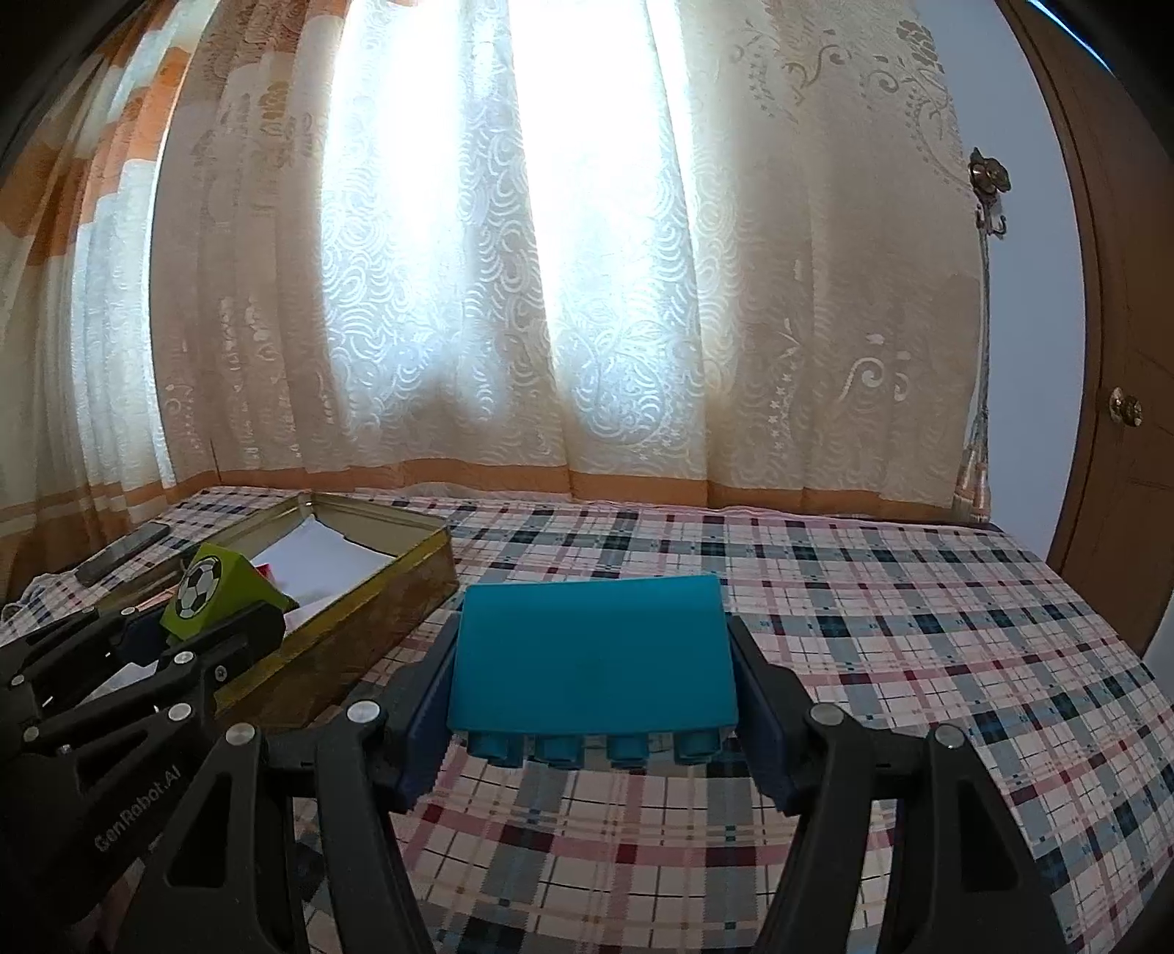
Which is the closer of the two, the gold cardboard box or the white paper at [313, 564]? the gold cardboard box
